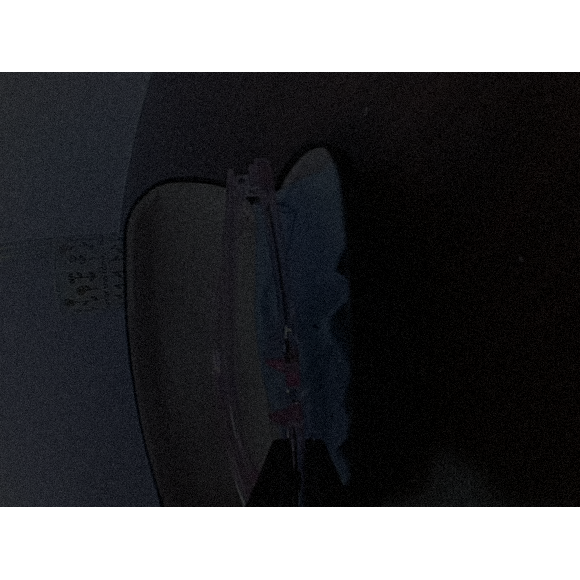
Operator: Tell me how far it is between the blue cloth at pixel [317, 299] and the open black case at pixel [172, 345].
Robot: 6.2 cm
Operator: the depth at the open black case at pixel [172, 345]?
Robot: 11.4 cm
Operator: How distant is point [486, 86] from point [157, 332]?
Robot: 13.9 cm
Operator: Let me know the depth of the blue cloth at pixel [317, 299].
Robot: 9.3 cm
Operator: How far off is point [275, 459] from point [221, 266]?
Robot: 7.5 cm
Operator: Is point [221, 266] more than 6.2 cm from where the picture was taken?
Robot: yes
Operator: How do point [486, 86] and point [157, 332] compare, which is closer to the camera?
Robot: point [486, 86]
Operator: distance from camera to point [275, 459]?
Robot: 7.7 cm
